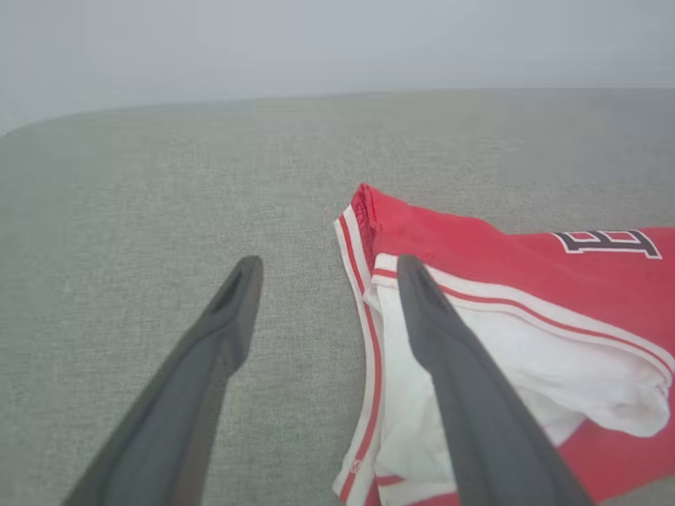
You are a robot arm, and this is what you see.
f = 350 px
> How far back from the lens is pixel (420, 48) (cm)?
Approximately 51.6 cm.
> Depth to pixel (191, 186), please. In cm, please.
Approximately 28.2 cm.
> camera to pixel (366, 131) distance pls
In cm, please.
Approximately 33.4 cm.
